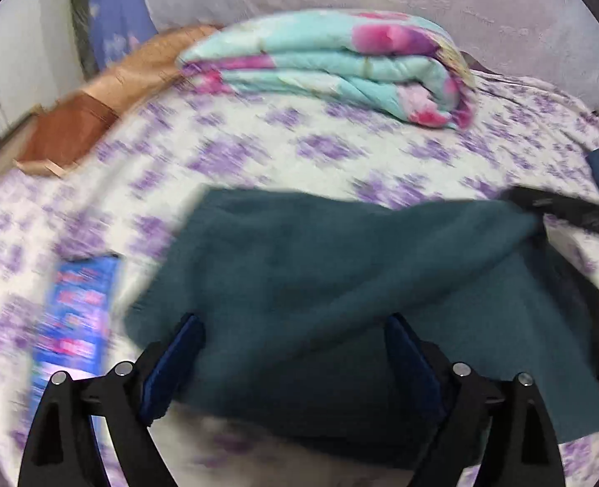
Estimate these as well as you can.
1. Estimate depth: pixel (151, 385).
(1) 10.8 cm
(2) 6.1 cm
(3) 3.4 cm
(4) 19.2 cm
2
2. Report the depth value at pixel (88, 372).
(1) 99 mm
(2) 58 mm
1
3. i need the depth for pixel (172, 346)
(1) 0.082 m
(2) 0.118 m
1
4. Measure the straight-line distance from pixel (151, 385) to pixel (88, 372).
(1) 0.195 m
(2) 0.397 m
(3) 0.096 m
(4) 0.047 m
3
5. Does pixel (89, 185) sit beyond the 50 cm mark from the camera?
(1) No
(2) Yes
1
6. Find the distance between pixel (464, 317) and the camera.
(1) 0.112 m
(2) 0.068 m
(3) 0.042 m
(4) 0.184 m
1
